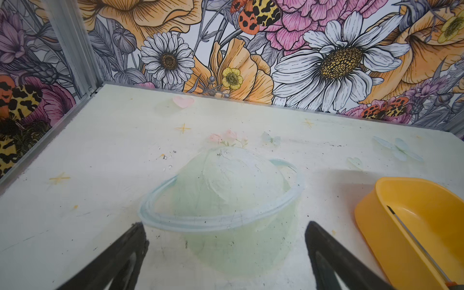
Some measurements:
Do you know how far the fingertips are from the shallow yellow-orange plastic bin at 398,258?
9.2 inches
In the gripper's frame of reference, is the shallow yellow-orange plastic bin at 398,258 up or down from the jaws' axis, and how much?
4.4 inches down
